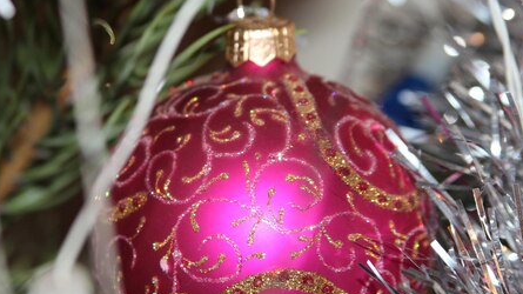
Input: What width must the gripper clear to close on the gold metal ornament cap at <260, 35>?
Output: 15 mm
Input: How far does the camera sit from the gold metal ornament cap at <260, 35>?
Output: 292 mm
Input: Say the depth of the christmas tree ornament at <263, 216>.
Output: 262 mm
